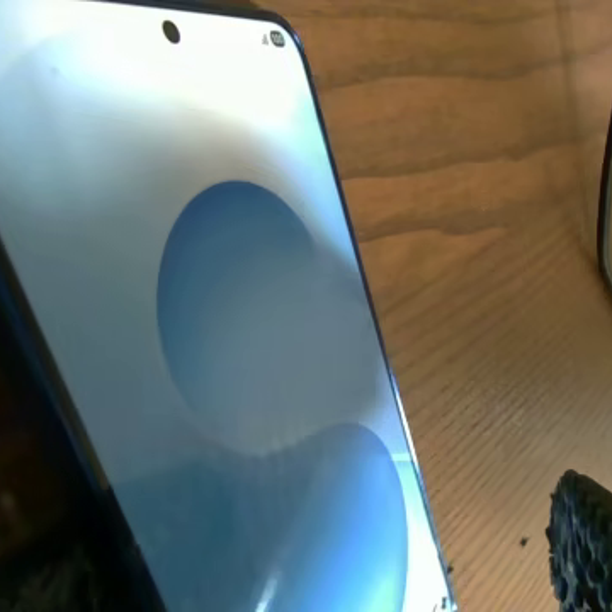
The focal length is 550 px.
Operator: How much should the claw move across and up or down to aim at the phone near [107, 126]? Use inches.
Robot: 1.4 inches left and 2.4 inches up
